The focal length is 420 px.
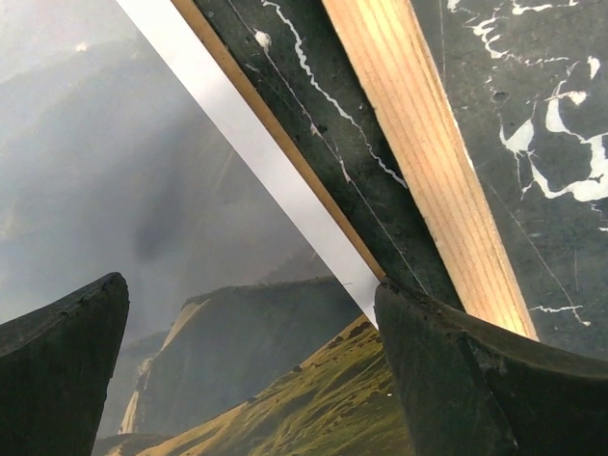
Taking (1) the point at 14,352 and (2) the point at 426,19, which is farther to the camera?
(2) the point at 426,19

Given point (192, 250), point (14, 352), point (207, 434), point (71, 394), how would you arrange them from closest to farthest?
1. point (14, 352)
2. point (71, 394)
3. point (192, 250)
4. point (207, 434)

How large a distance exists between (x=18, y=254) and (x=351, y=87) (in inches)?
5.33

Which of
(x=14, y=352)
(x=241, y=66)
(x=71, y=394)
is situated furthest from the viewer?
(x=241, y=66)

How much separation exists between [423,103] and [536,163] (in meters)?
0.043

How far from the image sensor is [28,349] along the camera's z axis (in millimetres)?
78

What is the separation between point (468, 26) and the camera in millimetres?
117

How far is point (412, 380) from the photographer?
118 millimetres

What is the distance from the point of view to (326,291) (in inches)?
6.11

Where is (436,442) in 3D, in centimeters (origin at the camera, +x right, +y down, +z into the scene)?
(3.2, 5.2, 10.3)

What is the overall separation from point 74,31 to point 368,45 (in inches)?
3.21

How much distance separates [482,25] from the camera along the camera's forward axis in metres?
0.116

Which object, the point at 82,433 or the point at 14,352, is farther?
the point at 82,433

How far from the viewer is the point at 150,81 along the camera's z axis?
0.385ft

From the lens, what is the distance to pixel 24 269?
151 mm

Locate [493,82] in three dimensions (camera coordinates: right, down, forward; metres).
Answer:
(0.053, -0.041, 0.124)

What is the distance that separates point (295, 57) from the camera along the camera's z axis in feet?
0.392

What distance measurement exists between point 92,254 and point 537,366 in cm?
14.0

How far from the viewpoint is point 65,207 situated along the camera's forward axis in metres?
0.138

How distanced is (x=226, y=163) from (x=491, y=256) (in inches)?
3.64

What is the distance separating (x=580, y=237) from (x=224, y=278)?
12.3cm

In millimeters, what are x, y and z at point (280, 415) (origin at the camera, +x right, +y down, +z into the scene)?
(-11, 87, 192)
